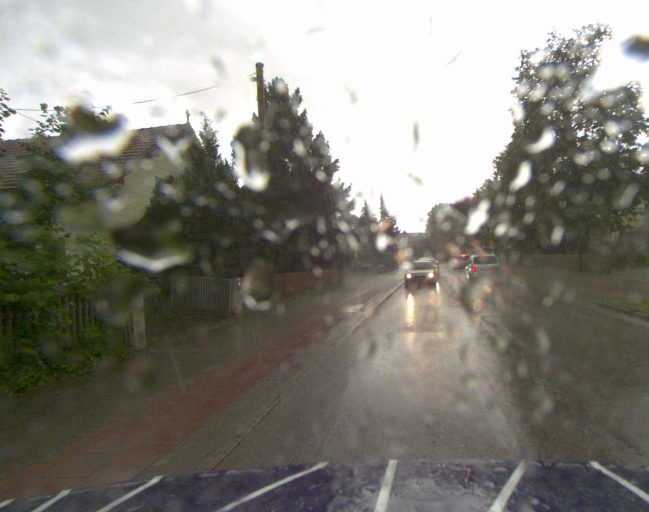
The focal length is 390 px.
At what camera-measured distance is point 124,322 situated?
7238 mm

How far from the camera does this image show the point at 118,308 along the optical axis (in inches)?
277

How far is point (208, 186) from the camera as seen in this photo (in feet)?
38.3

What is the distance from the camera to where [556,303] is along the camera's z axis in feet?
37.7

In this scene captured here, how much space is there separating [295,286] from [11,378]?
1098 centimetres

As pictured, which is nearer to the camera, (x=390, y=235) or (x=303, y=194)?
(x=303, y=194)

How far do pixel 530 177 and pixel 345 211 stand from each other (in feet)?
45.4

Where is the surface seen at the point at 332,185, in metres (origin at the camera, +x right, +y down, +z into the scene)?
(0.69, -3.86, 21.84)

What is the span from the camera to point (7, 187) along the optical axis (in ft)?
19.6

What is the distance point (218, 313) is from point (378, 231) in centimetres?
4078

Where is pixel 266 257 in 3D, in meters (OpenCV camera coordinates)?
(-1.71, 0.05, 13.06)

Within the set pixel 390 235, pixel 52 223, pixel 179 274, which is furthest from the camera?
pixel 390 235

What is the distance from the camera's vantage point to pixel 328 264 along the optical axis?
2450 cm

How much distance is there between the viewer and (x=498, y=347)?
261 inches

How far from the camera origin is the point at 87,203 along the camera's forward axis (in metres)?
6.56

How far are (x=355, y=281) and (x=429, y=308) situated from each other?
14.9 metres

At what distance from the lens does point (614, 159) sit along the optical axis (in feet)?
71.7

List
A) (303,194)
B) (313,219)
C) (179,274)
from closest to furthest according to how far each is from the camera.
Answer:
(179,274) → (303,194) → (313,219)

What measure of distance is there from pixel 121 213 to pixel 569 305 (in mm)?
15042

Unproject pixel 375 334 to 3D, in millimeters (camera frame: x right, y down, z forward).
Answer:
(1209, 1768, 8692)

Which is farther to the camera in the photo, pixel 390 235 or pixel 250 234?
pixel 390 235

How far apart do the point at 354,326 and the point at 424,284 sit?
11.1m

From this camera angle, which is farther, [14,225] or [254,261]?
[254,261]
